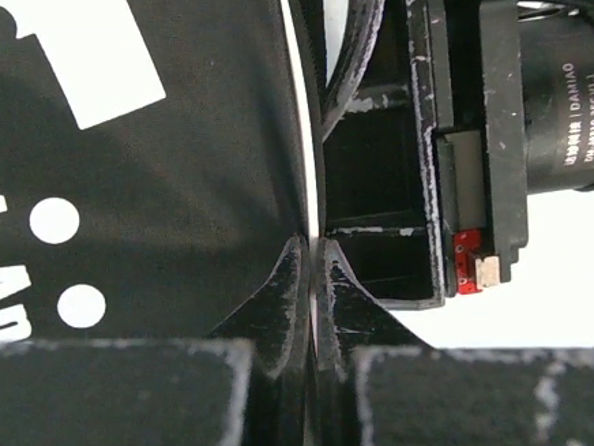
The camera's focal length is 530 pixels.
Estimate, in the real 3D scene, the distance from the point at 412,229 to the point at 38,325.
=> 11.2 centimeters.
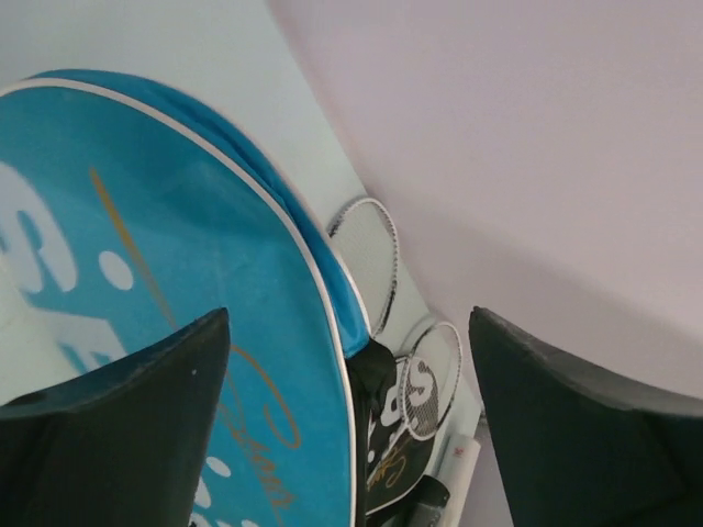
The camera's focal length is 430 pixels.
Estimate, in the real 3D scene, the distance from the point at 618,286 to the point at 244,164.
=> 62.5 centimeters.
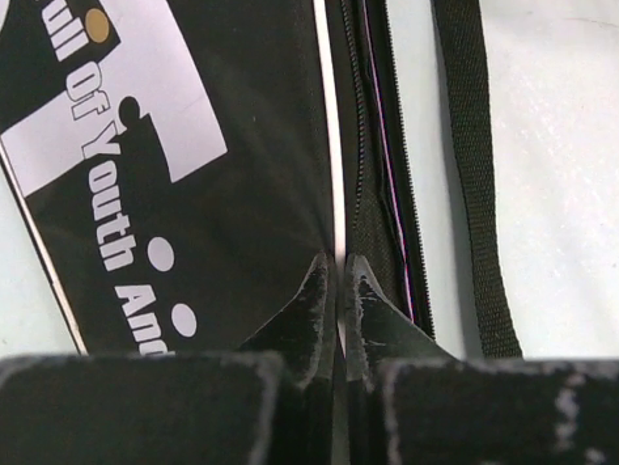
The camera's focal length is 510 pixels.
Estimate, in the real 3D scene, the distance from the point at 525,372 to the point at 513,147.
=> 17.9 centimeters.
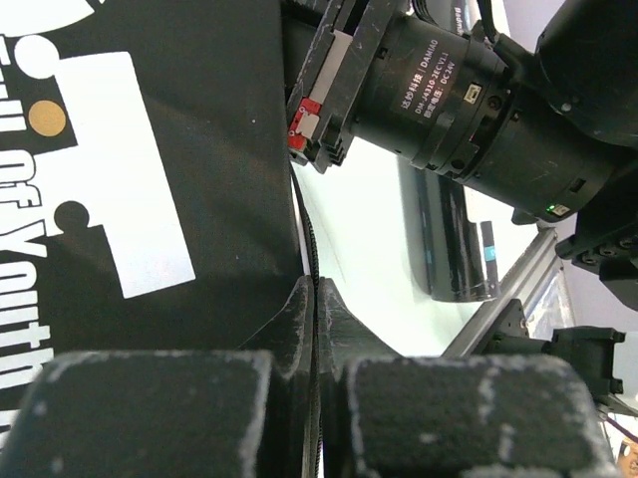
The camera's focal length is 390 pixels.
Estimate, in the real 3D scene, the distance from the point at 408,305 to the point at 333,231.
=> 12.2 centimeters.
